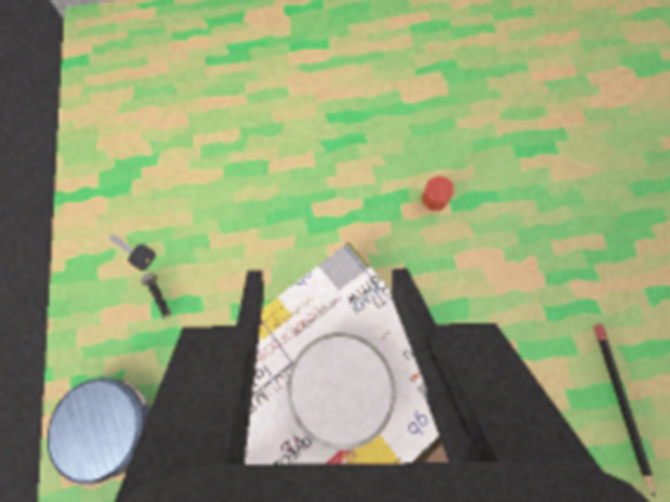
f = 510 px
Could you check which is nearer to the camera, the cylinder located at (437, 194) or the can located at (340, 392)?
Pretty sure it's the can.
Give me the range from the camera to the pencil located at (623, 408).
19.7 inches.
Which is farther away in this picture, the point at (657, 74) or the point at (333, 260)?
That would be the point at (657, 74).
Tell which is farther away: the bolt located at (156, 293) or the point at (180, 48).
That would be the point at (180, 48).
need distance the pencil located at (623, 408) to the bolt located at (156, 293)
Best guess: 17.6 inches.
